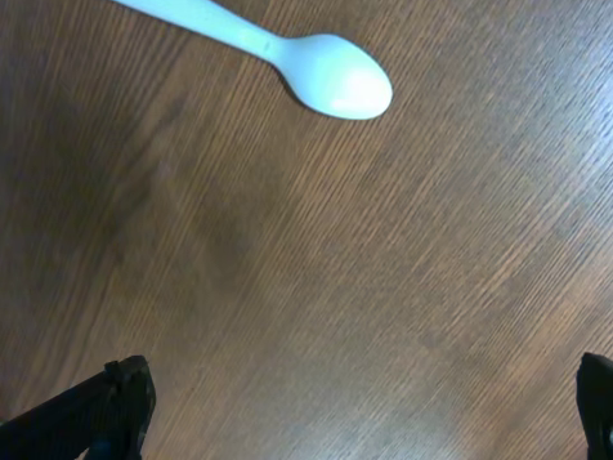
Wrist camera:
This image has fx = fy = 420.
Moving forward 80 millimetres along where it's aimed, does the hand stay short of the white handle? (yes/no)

Yes

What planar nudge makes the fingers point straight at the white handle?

67 millimetres left, 75 millimetres up

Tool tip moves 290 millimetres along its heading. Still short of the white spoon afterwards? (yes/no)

No

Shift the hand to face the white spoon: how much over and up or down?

9 millimetres left, 54 millimetres up

